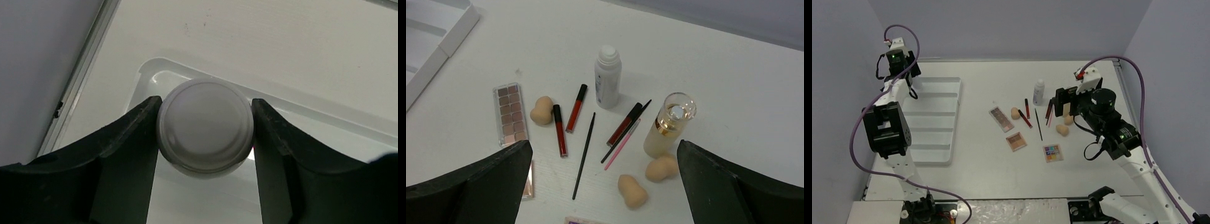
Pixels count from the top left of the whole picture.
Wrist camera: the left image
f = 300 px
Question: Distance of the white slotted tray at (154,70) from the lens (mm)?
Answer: 283 millimeters

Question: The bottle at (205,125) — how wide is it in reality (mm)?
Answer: 38 millimeters

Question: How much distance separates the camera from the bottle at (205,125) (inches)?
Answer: 4.5 inches

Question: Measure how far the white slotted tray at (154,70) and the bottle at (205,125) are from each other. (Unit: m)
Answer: 0.178 meters

